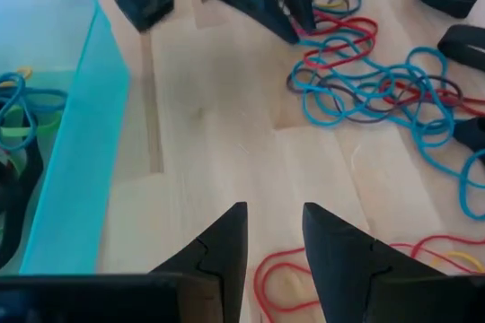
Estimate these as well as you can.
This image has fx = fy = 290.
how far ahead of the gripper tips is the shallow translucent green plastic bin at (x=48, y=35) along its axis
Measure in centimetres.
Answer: Roughly 16.0 centimetres.
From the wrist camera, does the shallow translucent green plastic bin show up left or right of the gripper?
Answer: Pretty sure it's left.
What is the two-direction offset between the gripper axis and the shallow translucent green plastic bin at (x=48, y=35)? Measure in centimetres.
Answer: The gripper should go 17.6 centimetres to the left and 7.4 centimetres up.
